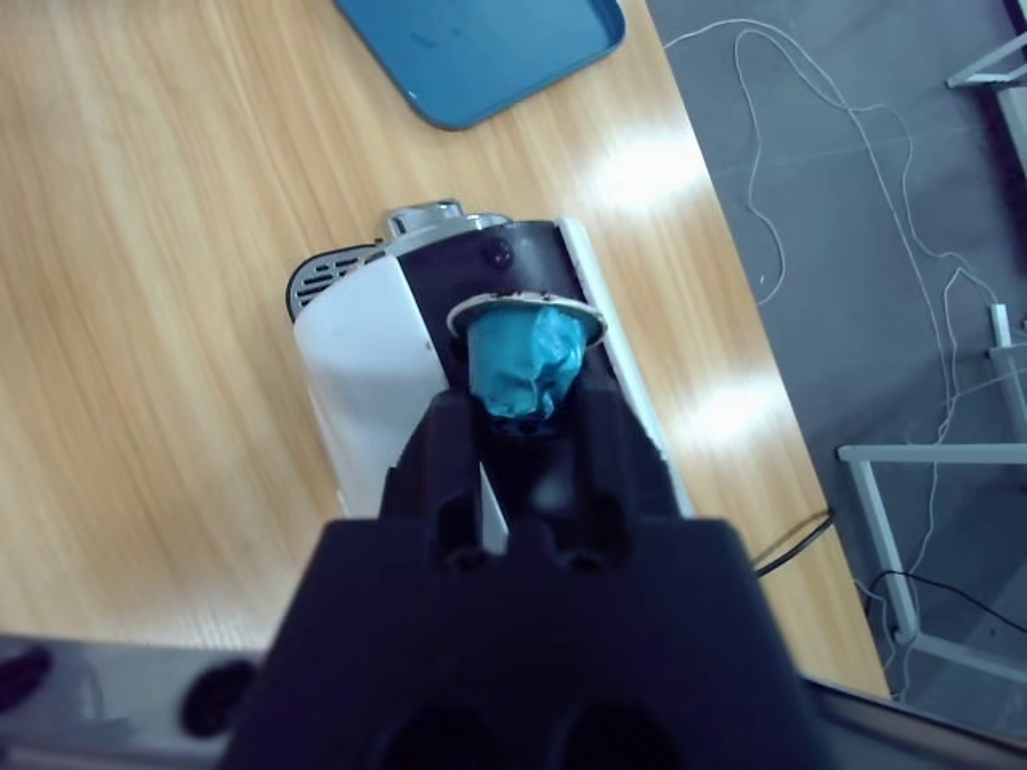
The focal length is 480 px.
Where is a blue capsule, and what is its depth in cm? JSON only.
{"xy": [523, 368], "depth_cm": 9.9}
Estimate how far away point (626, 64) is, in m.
0.438
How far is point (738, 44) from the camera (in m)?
1.633
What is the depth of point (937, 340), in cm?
200.2
